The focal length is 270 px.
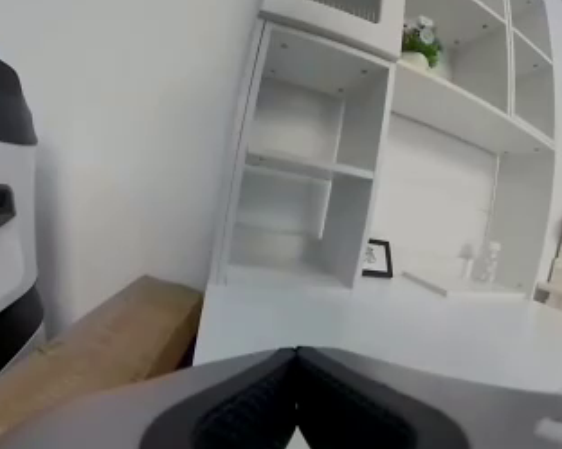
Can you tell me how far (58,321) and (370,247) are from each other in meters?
0.957

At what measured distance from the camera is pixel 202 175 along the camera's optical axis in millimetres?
690

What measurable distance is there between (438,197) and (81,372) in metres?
1.012

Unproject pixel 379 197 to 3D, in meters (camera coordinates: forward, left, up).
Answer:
(0.796, -0.300, 0.083)

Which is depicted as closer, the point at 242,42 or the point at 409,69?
the point at 409,69

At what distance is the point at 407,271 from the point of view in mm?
819

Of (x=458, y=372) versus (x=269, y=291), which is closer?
(x=458, y=372)

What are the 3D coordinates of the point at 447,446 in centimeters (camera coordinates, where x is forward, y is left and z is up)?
(4.0, -3.2, -4.5)

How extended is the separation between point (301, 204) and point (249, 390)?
0.685m

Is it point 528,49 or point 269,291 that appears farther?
point 528,49

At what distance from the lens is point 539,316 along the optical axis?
0.511 meters

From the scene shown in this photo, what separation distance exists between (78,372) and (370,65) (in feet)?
2.364

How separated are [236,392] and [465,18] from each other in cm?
102.5

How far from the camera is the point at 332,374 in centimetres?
7.6

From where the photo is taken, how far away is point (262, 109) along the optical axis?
69.6 cm

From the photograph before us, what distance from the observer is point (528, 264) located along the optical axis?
2.386ft

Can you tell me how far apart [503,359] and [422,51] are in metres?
0.678

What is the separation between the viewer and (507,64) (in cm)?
56.3

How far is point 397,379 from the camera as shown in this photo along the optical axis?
0.229ft

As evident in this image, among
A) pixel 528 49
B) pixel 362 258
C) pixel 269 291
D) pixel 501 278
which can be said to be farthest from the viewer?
pixel 501 278

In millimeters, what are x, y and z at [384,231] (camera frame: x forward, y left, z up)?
(814, -324, -23)

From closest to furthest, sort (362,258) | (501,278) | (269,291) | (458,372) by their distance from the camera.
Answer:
(458,372) → (269,291) → (362,258) → (501,278)

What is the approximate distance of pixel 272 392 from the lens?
0.265 feet
